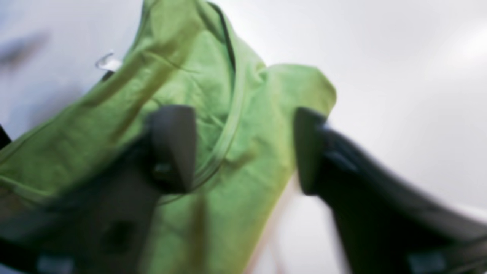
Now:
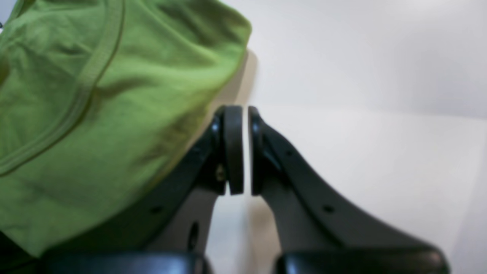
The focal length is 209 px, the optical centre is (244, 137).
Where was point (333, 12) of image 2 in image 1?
[395, 101]
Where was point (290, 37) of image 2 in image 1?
[358, 119]
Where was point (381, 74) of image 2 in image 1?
[427, 162]
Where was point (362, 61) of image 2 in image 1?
[413, 148]
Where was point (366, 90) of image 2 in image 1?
[413, 174]
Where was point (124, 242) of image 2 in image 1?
on the gripper
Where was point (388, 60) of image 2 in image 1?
[434, 151]
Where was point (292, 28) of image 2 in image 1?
[360, 111]
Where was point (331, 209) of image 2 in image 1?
on the gripper
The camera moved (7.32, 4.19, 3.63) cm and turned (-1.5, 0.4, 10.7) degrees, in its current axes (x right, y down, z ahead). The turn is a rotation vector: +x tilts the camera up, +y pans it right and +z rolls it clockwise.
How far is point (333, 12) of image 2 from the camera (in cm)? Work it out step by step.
Match in image 1: (395, 101)
Lens distortion: small
Corrected for the turn = (395, 101) rotated by (1.5, -0.4, -10.7) degrees = (384, 68)
Disparity in y = 68 - 12 = 56 px
Pixels from centre = 68 - 137 = -69 px
Depth = (focal length * move down - pixels from centre * move ahead) / disparity = (209 * 4.19 - (-69) * 3.63) / 56 = (875.71 - (-250.47)) / 56 = 1126.18 / 56 = 20.1 cm
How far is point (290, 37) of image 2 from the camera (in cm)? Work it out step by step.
Match in image 1: (358, 119)
Lens distortion: small
Corrected for the turn = (358, 119) rotated by (1.5, -0.4, -10.7) degrees = (351, 93)
Disparity in x = 351 - 290 = 61 px
Pixels from centre = 351 - 244 = 107 px
Depth = (focal length * move right - pixels from centre * move ahead) / disparity = (209 * 7.32 - 107 * 3.63) / 61 = (1529.88 - 388.41) / 61 = 1141.47 / 61 = 18.7 cm
